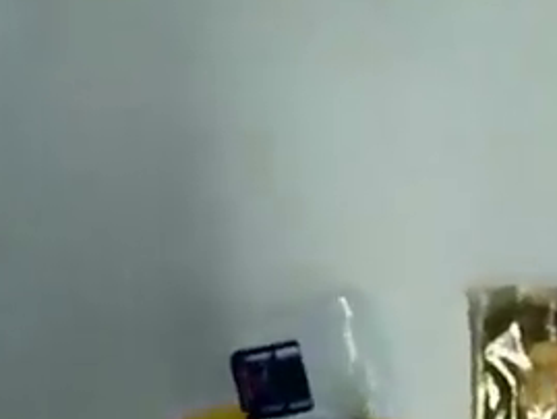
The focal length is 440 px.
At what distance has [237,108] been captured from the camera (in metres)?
0.145

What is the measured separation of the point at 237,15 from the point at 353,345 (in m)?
0.123

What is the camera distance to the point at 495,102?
0.475 ft

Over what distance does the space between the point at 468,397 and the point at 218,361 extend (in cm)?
8.0

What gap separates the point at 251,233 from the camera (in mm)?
135

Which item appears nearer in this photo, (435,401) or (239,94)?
(435,401)

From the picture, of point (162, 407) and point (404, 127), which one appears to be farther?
point (404, 127)

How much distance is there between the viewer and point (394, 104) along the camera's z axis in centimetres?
14.4

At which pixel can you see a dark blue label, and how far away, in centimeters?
(274, 376), 11.8 centimeters

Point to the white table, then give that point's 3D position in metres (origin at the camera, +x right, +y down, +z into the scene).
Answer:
[232, 115], at (-0.015, -0.031, 0.144)

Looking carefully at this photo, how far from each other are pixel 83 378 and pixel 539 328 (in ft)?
0.496

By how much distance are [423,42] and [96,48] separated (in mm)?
125

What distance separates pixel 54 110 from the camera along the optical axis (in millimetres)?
147

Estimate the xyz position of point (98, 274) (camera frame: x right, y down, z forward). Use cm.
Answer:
(-5.8, 2.1, 13.2)

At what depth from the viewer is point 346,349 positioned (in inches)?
4.95

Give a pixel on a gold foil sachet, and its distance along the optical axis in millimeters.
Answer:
(543, 368), 121 millimeters

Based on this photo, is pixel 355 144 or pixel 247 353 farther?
pixel 355 144

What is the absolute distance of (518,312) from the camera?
0.126 m

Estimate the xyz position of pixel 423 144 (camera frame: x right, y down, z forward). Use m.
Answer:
(0.049, -0.022, 0.141)

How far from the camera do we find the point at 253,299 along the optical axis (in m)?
0.130
